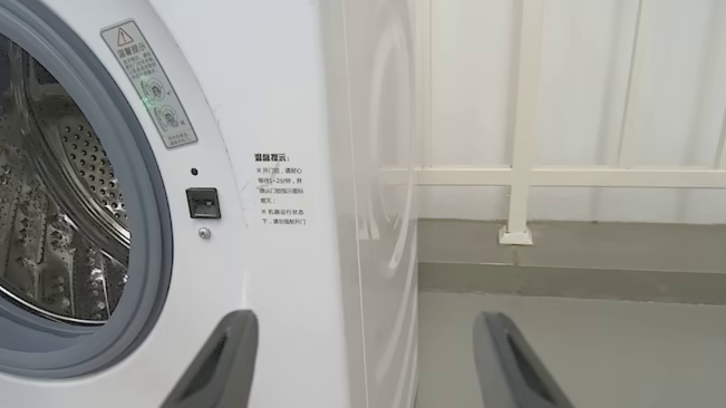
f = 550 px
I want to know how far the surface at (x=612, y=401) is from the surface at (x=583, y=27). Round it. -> 0.74 m
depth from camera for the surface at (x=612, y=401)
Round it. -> 0.83 m
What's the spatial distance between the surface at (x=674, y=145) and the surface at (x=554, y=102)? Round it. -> 0.27 m
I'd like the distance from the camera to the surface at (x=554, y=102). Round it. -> 1.21 m
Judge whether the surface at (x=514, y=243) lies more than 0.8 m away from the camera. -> Yes
